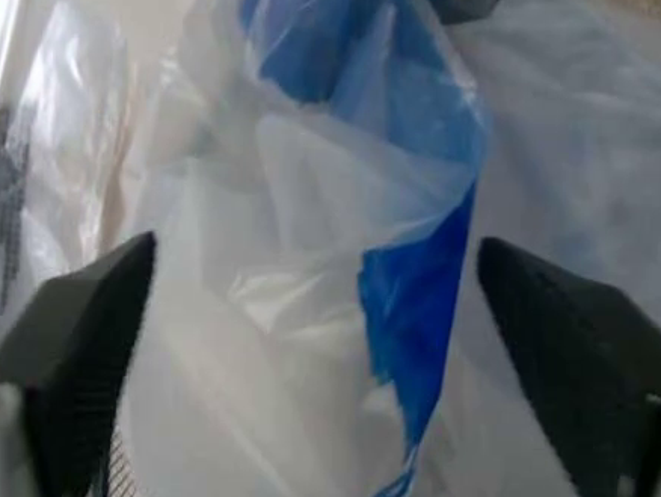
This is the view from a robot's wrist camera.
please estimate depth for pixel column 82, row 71 Depth: 34.3 cm.
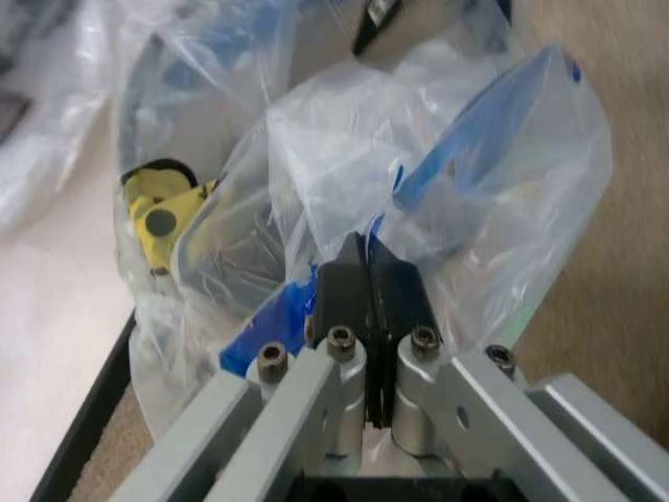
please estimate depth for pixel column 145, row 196 Depth: 17.8 cm.
